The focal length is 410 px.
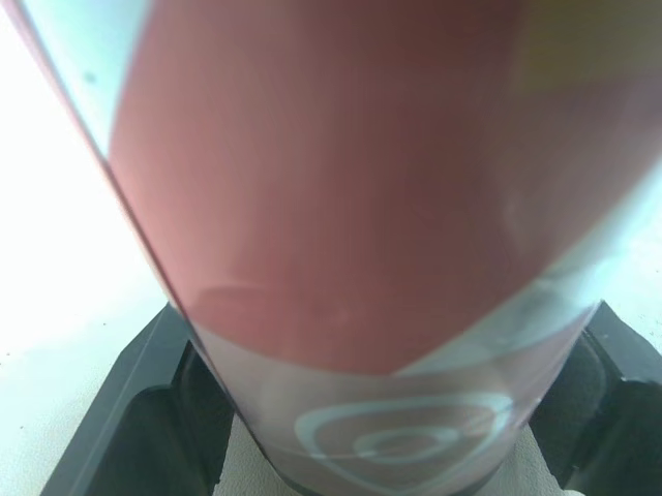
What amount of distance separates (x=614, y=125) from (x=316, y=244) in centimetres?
3.2

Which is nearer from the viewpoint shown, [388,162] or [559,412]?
[388,162]

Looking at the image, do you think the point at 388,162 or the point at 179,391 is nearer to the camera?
the point at 388,162

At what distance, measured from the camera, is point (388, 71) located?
0.04 metres

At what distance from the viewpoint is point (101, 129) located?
0.144 feet

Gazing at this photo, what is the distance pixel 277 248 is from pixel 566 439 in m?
0.06

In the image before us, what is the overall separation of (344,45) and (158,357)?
0.05 metres

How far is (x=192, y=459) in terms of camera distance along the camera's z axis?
6.6 cm

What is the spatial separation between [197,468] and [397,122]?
63 mm

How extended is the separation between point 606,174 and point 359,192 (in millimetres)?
27

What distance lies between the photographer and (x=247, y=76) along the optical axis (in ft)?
0.12

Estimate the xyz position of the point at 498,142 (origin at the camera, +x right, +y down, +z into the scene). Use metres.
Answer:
(0.016, -0.010, 0.038)

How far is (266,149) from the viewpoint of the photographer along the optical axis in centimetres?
3.9

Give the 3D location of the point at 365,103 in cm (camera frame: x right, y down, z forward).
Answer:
(0.3, -1.3, 3.7)

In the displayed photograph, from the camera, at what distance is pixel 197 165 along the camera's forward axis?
42 mm

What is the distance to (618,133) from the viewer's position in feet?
0.13

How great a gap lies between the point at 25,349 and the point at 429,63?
0.398 feet

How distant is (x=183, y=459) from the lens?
6.4 centimetres

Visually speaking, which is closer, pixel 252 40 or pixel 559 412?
pixel 252 40

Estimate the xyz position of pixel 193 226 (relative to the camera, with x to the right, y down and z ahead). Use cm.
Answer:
(-1.6, -0.2, 4.8)

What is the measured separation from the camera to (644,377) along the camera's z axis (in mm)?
56
